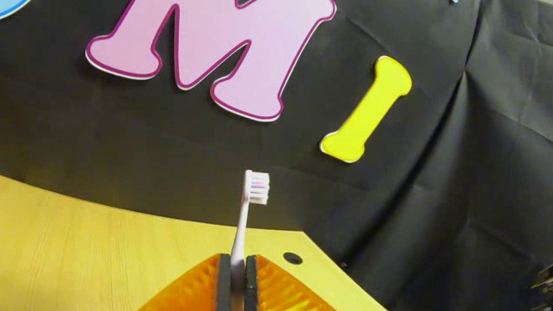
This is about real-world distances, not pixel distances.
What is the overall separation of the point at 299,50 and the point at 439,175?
637mm

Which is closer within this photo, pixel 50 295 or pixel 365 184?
pixel 50 295

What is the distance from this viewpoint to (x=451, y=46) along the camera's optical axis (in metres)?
0.651

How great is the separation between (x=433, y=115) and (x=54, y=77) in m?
0.939

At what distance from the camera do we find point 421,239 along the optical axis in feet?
2.575

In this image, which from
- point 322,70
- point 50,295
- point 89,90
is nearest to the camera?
point 50,295

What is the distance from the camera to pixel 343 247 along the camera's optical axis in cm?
90.9

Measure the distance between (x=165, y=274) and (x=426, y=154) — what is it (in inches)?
32.07

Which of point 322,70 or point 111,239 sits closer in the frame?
point 111,239

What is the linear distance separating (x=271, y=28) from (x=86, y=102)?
337 millimetres

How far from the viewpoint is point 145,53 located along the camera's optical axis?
13.78 inches

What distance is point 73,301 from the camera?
249 millimetres

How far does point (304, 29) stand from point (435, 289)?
0.909 m

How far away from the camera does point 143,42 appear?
339 millimetres

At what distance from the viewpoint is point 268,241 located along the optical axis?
0.660 m

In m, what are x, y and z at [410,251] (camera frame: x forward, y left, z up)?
(0.792, -0.453, -0.365)

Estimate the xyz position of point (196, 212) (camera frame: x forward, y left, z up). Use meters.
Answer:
(0.574, 0.172, -0.143)

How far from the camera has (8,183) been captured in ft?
1.153

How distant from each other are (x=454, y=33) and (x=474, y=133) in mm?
355

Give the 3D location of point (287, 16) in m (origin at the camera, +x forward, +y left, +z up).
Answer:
(0.427, -0.026, 0.273)

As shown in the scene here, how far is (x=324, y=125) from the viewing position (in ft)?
1.941

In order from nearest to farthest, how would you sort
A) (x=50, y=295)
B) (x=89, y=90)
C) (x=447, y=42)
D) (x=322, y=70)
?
(x=50, y=295) < (x=89, y=90) < (x=322, y=70) < (x=447, y=42)
